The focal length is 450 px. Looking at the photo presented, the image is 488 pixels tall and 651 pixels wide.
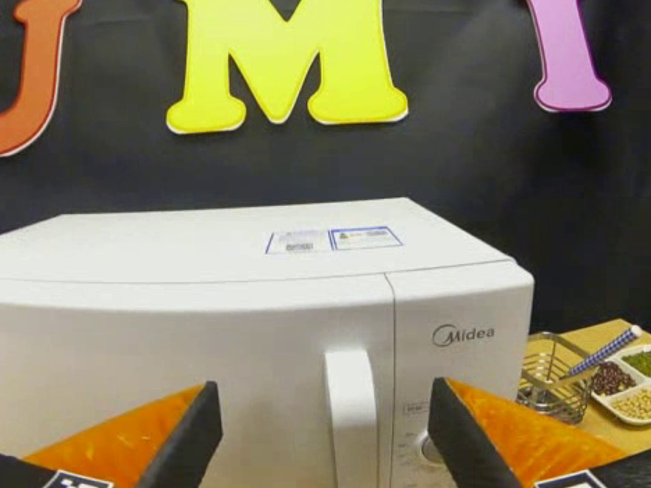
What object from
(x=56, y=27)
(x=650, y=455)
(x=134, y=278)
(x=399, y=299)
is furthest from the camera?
(x=56, y=27)

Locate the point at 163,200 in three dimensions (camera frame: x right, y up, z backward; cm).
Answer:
(-22.2, 6.3, -57.6)

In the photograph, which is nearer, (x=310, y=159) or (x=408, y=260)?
(x=408, y=260)

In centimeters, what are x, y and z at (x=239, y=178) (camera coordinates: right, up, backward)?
(-11.6, 9.9, -58.8)

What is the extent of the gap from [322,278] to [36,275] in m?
0.159

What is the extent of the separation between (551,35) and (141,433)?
74.7cm

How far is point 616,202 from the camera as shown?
0.619m

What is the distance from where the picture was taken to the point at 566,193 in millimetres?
619

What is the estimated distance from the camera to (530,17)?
0.561 m

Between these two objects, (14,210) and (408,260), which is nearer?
(408,260)

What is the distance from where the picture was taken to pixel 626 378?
39.6 cm

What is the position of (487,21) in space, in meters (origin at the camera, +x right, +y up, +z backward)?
(0.250, 0.381, -0.568)

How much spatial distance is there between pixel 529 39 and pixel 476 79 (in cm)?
12.7

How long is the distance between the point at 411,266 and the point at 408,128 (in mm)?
434

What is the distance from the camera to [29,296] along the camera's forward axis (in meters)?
0.184

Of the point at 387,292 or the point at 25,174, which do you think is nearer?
the point at 387,292

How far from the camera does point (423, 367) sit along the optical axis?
199mm

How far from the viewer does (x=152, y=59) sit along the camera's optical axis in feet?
1.760

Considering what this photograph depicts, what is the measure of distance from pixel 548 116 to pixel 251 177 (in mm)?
458

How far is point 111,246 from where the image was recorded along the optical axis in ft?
0.942

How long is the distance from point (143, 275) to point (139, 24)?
510mm

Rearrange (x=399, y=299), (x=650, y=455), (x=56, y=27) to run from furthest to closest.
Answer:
(x=56, y=27), (x=399, y=299), (x=650, y=455)

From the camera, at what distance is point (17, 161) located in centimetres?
52.3
